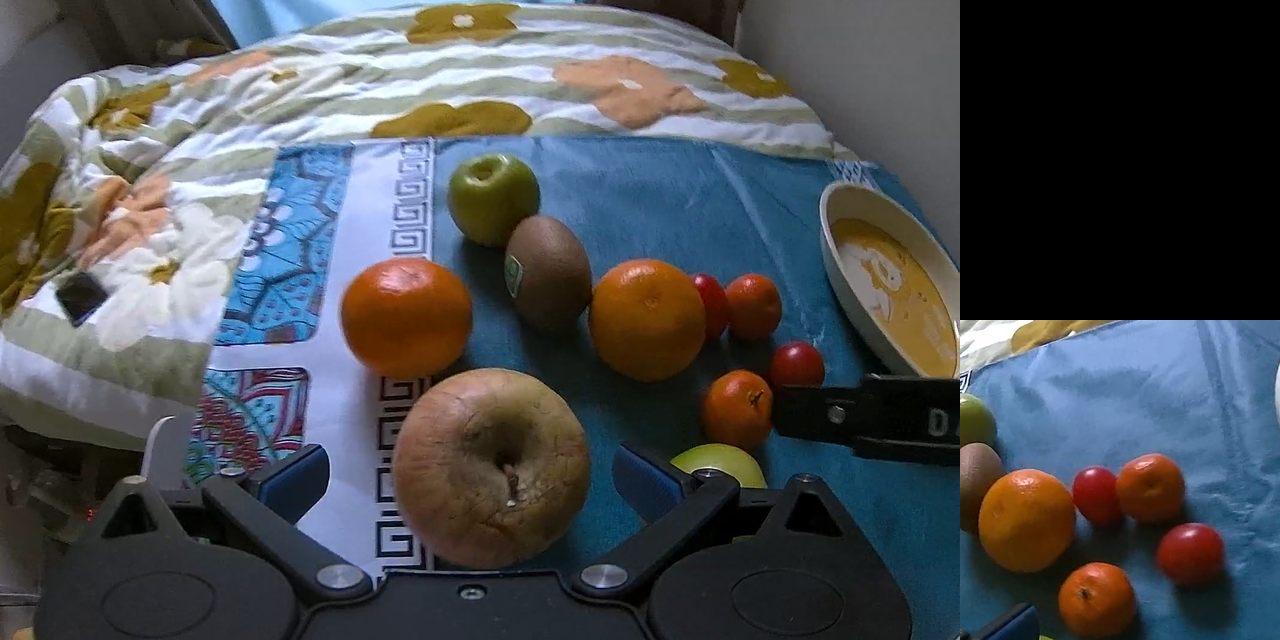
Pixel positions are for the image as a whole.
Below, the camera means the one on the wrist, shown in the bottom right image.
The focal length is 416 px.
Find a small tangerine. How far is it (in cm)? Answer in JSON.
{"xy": [1096, 598], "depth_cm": 19.4}
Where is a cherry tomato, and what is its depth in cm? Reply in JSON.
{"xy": [1190, 552], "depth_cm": 20.0}
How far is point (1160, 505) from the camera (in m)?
0.219
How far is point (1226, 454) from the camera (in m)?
0.247
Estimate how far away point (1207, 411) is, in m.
0.266
